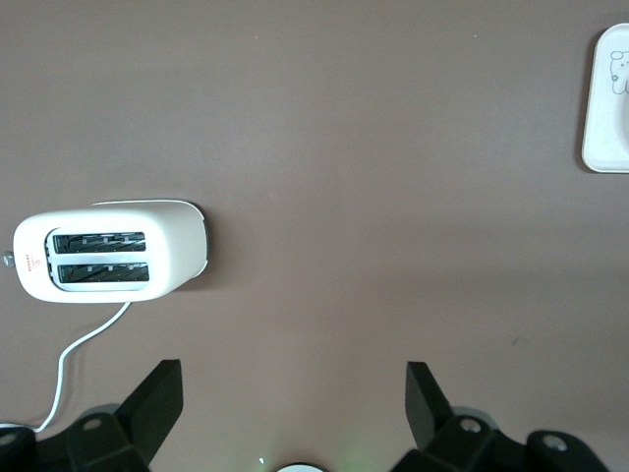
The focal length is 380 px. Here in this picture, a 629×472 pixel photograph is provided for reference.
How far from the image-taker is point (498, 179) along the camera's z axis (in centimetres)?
62.6

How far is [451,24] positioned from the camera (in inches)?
23.33

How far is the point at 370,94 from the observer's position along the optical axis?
0.61 metres

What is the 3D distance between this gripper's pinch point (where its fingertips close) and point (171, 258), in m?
0.40

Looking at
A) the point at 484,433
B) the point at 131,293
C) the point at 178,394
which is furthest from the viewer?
the point at 131,293

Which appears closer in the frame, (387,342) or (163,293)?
(163,293)

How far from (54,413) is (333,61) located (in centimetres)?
82.6

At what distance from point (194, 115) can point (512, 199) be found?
1.796 ft

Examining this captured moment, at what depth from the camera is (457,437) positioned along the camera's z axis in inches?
4.03

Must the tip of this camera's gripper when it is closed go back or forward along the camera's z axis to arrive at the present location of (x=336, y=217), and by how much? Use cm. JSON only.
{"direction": "forward", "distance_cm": 48.4}

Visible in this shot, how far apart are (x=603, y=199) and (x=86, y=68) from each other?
2.898ft

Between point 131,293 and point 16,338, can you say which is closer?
point 131,293

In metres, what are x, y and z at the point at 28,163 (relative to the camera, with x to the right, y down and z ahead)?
(-0.503, -0.133, 0.657)

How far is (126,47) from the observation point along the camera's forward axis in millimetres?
620

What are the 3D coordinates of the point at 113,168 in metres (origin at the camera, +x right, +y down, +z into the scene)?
(-0.352, -0.123, 0.652)

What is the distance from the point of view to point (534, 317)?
659mm

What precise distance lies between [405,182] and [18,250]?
0.58 meters

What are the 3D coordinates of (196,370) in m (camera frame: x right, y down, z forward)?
(-0.225, 0.241, 0.704)

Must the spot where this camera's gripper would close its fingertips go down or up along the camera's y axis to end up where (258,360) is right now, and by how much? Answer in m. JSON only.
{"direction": "down", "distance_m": 0.157}

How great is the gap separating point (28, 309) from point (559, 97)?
0.99 meters

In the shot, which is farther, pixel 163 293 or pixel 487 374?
pixel 487 374

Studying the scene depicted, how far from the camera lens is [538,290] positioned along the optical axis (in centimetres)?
65.1

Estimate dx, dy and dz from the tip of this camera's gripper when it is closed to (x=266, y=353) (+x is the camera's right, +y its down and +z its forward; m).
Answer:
(-0.082, 0.144, 0.528)

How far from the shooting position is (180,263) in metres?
0.54

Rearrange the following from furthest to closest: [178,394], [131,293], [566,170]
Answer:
1. [566,170]
2. [131,293]
3. [178,394]

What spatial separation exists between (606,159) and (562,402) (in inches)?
16.92

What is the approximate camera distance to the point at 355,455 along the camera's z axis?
2.348ft
